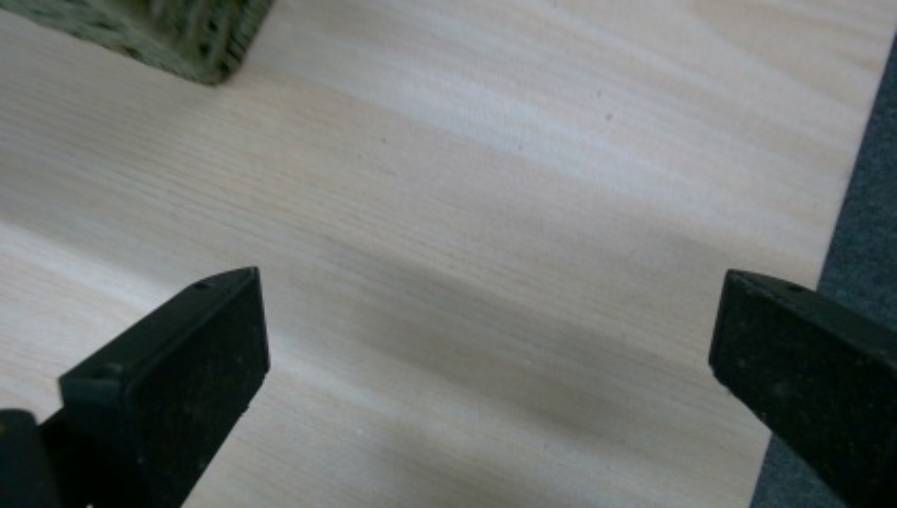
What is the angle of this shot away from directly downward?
7°.
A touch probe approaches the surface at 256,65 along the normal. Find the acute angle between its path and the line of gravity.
0°.
